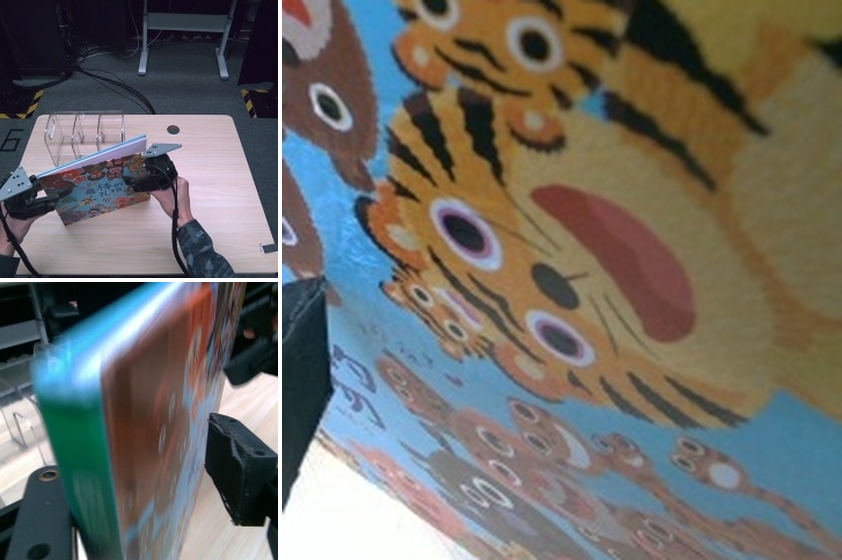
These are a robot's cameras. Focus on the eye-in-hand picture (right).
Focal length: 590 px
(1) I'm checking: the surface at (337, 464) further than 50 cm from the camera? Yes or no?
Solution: No
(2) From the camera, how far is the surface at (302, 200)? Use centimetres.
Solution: 8 cm
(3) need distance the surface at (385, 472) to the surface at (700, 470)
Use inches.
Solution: 7 in
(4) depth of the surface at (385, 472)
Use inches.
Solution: 9 in
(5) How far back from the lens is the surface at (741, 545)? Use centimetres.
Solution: 9 cm
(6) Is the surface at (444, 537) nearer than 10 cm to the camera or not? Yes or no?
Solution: No
